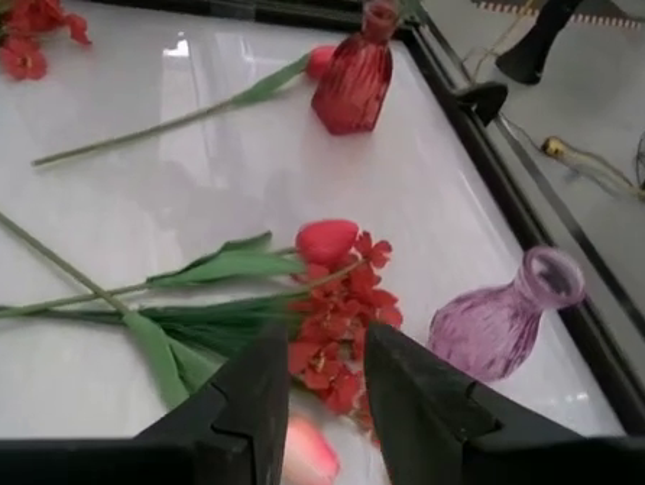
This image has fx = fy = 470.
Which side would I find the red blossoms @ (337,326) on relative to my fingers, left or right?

Right, I think.

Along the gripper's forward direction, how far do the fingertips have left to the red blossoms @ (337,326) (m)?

0.162 m ahead.

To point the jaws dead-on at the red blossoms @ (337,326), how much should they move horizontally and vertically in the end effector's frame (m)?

Shift 0.023 m to the right and 0.083 m down.

